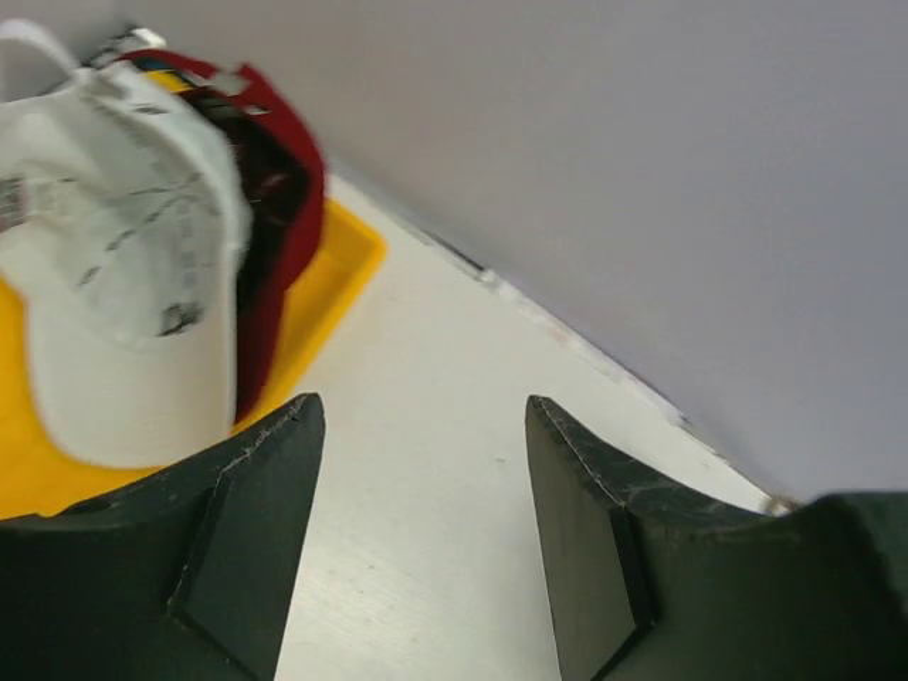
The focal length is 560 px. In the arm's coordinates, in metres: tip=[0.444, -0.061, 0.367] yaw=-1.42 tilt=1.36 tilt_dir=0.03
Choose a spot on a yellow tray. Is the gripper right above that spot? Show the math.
Yellow tray: pixel (43, 481)
Where the gripper would land: (209, 536)
Offset right in the image ≈ -0.114 m
Offset up in the image ≈ 0.029 m
Image right, in the arm's axes = (cos(yaw), sin(yaw)) = (cos(-1.42), sin(-1.42)) = (0.150, -0.989)
Image up, in the arm's axes = (-sin(yaw), cos(yaw)) = (0.989, 0.150)
Move = offset right × image right + offset up × image up = -0.114 × (0.150, -0.989) + 0.029 × (0.989, 0.150) = (0.012, 0.117) m
New position = tip + move = (0.444, -0.061) + (0.012, 0.117) = (0.456, 0.056) m
Distance to move = √(0.012² + 0.117²) = 0.118 m
Lined up (within 0.02 m)? 0.118 ≥ 0.02, so no
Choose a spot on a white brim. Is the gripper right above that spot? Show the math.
White brim: pixel (118, 407)
Where the gripper would land: (209, 536)
Offset right in the image ≈ -0.080 m
Offset up in the image ≈ 0.084 m
Image right, in the arm's axes = (cos(yaw), sin(yaw)) = (cos(-1.42), sin(-1.42)) = (0.150, -0.989)
Image up, in the arm's axes = (-sin(yaw), cos(yaw)) = (0.989, 0.150)
Move = offset right × image right + offset up × image up = -0.080 × (0.150, -0.989) + 0.084 × (0.989, 0.150) = (0.071, 0.092) m
New position = tip + move = (0.444, -0.061) + (0.071, 0.092) = (0.515, 0.031) m
Distance to move = √(0.071² + 0.092²) = 0.116 m
Lined up (within 0.02 m)? 0.116 ≥ 0.02, so no
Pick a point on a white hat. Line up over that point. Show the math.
White hat: pixel (124, 213)
Where the gripper would land: (209, 536)
Offset right in the image ≈ -0.113 m
Offset up in the image ≈ 0.242 m
Image right, in the arm's axes = (cos(yaw), sin(yaw)) = (cos(-1.42), sin(-1.42)) = (0.150, -0.989)
Image up, in the arm's axes = (-sin(yaw), cos(yaw)) = (0.989, 0.150)
Move = offset right × image right + offset up × image up = -0.113 × (0.150, -0.989) + 0.242 × (0.989, 0.150) = (0.222, 0.148) m
New position = tip + move = (0.444, -0.061) + (0.222, 0.148) = (0.666, 0.087) m
Distance to move = √(0.222² + 0.148²) = 0.267 m
Lined up before moving (within 0.02 m)? 0.267 ≥ 0.02, so no
